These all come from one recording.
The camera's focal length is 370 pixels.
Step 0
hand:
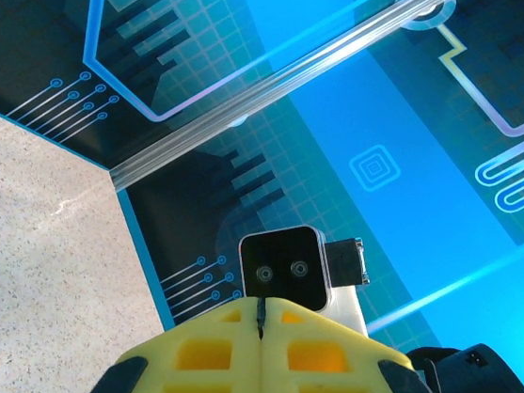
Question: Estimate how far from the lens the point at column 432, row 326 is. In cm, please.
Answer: 61.3 cm.

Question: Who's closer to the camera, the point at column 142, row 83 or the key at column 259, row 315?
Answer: The key at column 259, row 315.

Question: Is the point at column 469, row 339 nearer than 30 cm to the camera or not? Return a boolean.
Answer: False

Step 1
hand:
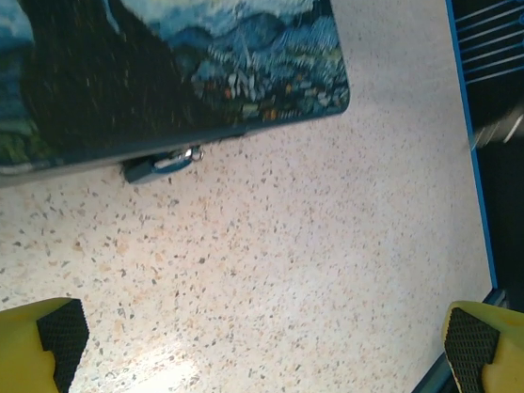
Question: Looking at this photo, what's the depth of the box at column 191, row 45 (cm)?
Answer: 12.2 cm.

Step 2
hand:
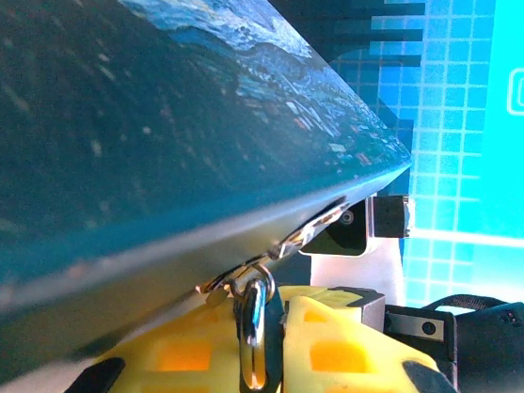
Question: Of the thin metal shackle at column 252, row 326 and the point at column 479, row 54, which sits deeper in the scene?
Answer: The point at column 479, row 54.

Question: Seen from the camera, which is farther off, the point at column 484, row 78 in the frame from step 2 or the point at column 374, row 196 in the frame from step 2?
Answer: The point at column 484, row 78 in the frame from step 2.

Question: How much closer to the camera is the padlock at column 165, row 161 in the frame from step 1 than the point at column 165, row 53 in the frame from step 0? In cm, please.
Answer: 44.2 cm.

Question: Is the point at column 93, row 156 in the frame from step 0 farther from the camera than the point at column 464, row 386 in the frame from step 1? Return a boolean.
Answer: True

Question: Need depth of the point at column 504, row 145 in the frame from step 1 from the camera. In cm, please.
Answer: 61.6 cm.

